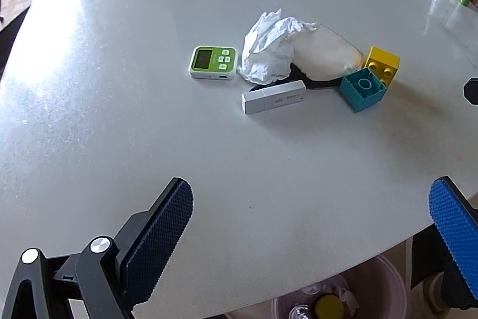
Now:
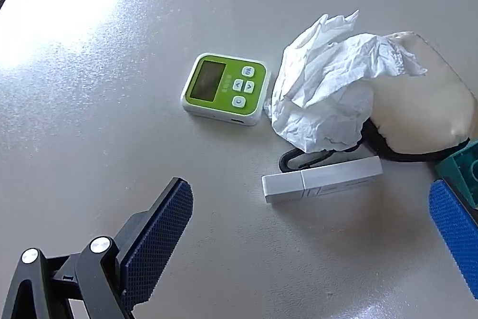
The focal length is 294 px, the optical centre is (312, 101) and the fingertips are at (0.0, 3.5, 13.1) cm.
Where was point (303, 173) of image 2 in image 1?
[263, 90]
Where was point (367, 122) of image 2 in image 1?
[292, 64]
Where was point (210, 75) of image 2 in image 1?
[204, 56]
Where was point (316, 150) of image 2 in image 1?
[268, 81]
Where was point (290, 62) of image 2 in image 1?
[249, 38]
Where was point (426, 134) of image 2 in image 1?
[328, 69]
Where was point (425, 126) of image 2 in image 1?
[328, 65]
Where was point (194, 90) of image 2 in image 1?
[196, 64]
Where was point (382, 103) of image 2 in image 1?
[300, 56]
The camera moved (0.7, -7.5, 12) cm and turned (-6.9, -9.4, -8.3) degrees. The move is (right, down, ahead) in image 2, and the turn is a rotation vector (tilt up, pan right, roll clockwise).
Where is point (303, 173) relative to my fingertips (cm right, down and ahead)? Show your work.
In image 1: (263, 90)
Lens distortion: small
Without the rotation = (263, 90) rotated by (6.9, 9.4, 8.3) degrees = (316, 51)
Parallax in y = 51 - 173 = -122 px
Pixels from centre = 51 - 101 = -50 px
Depth = (focal length * move down - pixels from centre * move ahead) / parallax = (294 * (-7.5) - (-50) * 12) / (-122) = (-2205 - (-600)) / (-122) = -1605 / (-122) = 13.2 cm
Right of the camera = (x - centre x) * depth / focal length = (303 - 312) * 13.2 / 294 = -0.4 cm
Down from the camera = (y - centre y) * depth / focal length = (173 - 101) * 13.2 / 294 = 3.2 cm
From the fingertips = (right, down, depth) - fingertips = (-0.4, 3.2, 13.2) - (0.0, 3.5, 13.1) = (-0.4, -0.3, 0.1) cm
Between the fingers? yes
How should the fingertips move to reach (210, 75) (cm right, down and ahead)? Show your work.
In image 1: (204, 56)
Lens distortion: small
Without the rotation = (204, 56) rotated by (6.9, 9.4, 8.3) degrees = (264, 10)
Parallax in y = 10 - 75 = -65 px
Pixels from centre = 10 - 101 = -91 px
Depth = (focal length * move down - pixels from centre * move ahead) / parallax = (294 * (-7.5) - (-91) * 12) / (-65) = (-2205 - (-1092)) / (-65) = -1113 / (-65) = 17.1 cm
Right of the camera ~ -6.2 cm
Down from the camera ~ -1.6 cm
From the fingertips = (right, down, depth) - fingertips = (-6.2, -1.6, 17.1) - (0.0, 3.5, 13.1) = (-6.2, -5.1, 4.0) cm
Between the fingers? no
